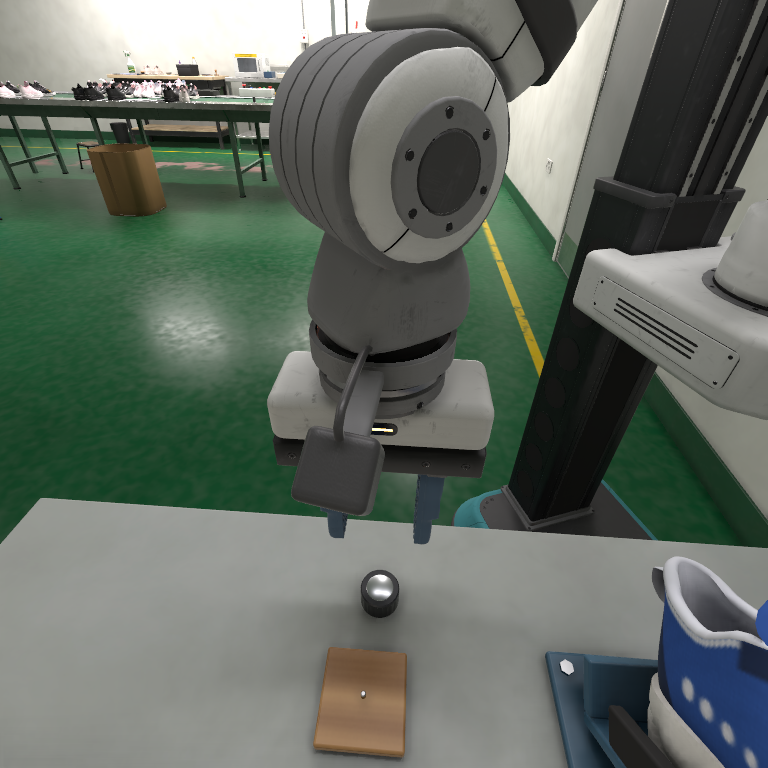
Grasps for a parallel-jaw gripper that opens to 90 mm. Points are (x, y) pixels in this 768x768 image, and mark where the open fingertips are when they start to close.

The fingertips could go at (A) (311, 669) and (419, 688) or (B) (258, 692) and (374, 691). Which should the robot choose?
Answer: A

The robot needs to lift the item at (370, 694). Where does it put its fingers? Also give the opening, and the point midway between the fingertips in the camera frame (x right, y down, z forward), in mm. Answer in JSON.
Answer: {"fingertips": [[306, 694], [421, 704]], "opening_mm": 82, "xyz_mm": [-14, 223, 302]}

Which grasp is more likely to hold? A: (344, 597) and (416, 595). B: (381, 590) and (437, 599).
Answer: A

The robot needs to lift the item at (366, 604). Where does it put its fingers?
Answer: [[349, 596], [410, 597]]

